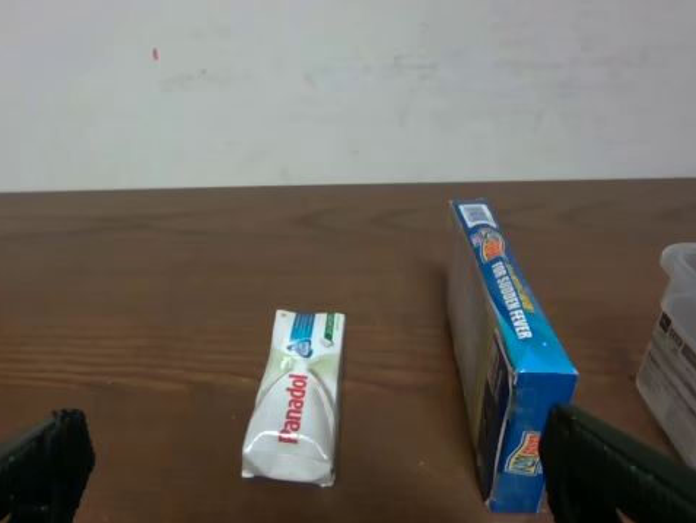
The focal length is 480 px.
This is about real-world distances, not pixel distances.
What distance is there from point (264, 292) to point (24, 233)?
32.3 centimetres

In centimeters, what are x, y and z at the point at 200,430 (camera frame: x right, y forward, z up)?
(-9.3, 28.9, -10.6)

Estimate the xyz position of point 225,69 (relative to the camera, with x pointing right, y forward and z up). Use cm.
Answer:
(-14.3, 53.8, 22.3)

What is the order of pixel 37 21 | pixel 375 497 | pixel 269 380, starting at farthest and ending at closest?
pixel 37 21, pixel 269 380, pixel 375 497

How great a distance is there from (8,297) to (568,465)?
47.3 cm

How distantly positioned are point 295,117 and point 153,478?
42.8cm

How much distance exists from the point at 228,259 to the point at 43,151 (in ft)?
1.14

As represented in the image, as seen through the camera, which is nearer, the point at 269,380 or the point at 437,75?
the point at 269,380

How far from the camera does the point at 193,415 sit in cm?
29.8

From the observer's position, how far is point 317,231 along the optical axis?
19.79 inches

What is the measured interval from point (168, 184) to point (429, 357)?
0.44m

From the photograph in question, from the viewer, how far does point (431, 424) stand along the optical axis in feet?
0.97

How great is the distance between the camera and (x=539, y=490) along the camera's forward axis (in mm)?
239

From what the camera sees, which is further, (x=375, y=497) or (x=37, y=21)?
(x=37, y=21)

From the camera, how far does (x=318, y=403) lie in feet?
0.88

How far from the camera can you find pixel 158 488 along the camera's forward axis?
0.26m

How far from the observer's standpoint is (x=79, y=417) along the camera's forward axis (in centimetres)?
8.9

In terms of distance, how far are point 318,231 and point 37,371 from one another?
0.941 ft

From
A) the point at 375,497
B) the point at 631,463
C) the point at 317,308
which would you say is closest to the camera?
the point at 631,463

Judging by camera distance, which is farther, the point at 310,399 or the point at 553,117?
the point at 553,117

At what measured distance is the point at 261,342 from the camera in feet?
1.17

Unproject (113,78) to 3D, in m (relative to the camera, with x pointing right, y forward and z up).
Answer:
(-0.283, 0.544, 0.221)

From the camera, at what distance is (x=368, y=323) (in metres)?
0.38
